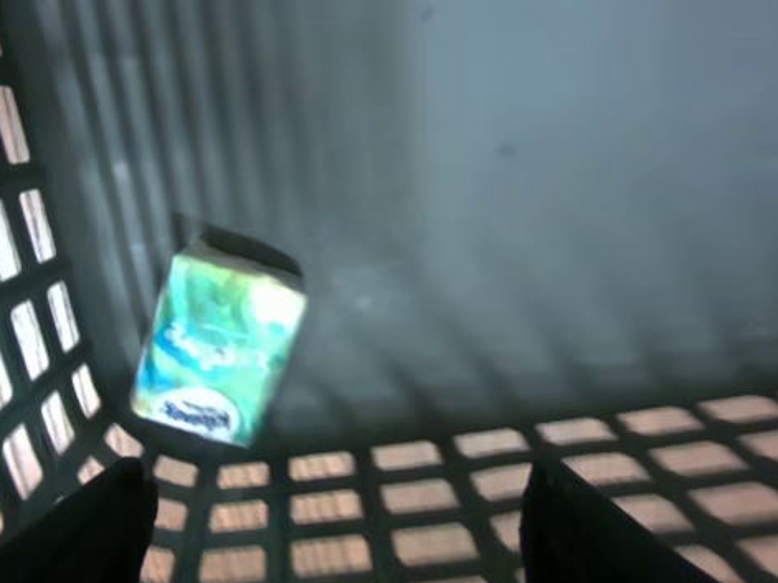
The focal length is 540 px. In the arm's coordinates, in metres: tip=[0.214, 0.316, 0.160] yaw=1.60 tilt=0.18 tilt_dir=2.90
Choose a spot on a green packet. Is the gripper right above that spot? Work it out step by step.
Green packet: pixel (230, 311)
Going straight down, the gripper lands at: (294, 303)
Offset right in the image: about -0.024 m
Offset up in the image: about -0.002 m
Image right, in the arm's axes = (cos(yaw), sin(yaw)) = (cos(1.60), sin(1.60)) = (-0.029, 1.000)
Image up, in the arm's axes = (-sin(yaw), cos(yaw)) = (-1.000, -0.029)
Move = offset right * image right + offset up * image up = -0.024 * (-0.029, 1.000) + (-0.002) * (-1.000, -0.029) = (0.003, -0.024) m
Goal = tip + move = (0.214, 0.316) + (0.003, -0.024) = (0.217, 0.292) m
Distance to move = sqrt(0.003^2 + (-0.024)^2) = 0.024 m
Lined up (within 0.02 m)? 0.024 >= 0.02, so no
